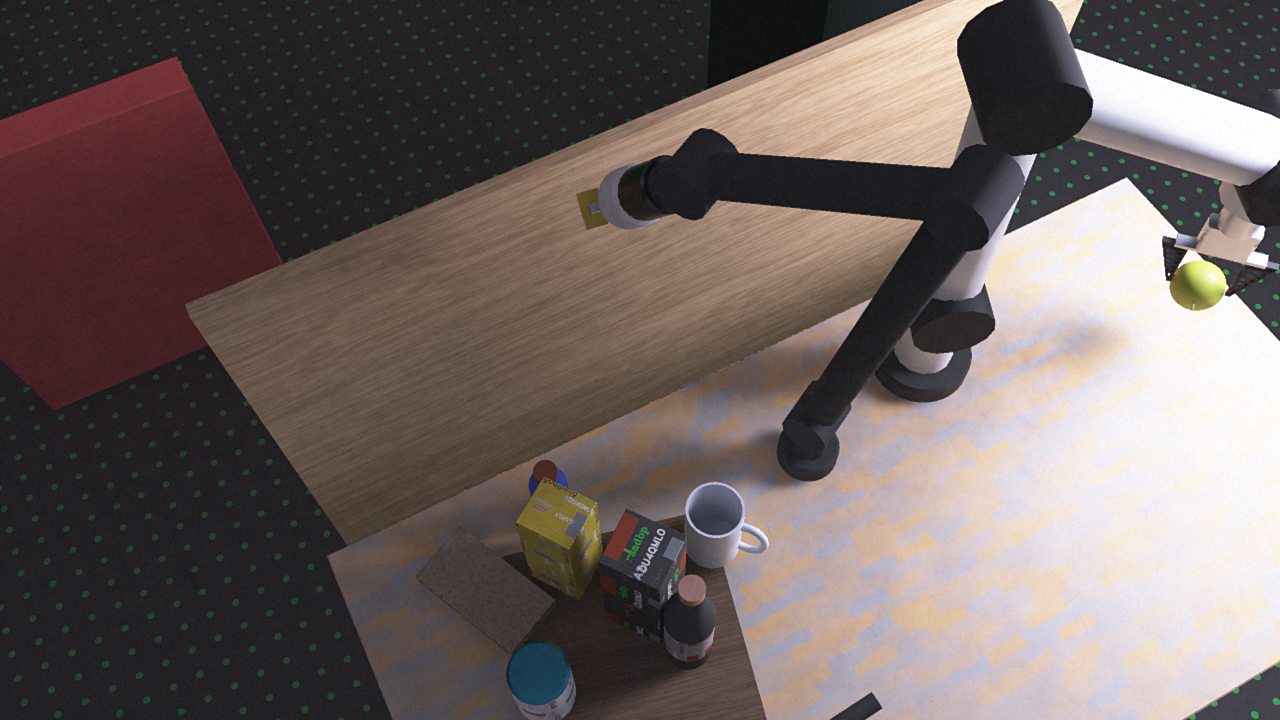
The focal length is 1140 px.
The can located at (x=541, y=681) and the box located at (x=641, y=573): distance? 0.18 m
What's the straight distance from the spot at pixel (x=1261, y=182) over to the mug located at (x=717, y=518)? 0.75 m
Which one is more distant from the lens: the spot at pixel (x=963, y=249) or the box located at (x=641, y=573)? the box located at (x=641, y=573)
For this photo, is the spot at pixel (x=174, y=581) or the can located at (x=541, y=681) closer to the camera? the can located at (x=541, y=681)
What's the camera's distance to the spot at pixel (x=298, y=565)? 2.44 m
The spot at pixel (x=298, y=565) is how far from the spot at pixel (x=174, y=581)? 0.26 m
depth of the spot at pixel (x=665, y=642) 1.38 m
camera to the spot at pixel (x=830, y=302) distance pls 2.15 m
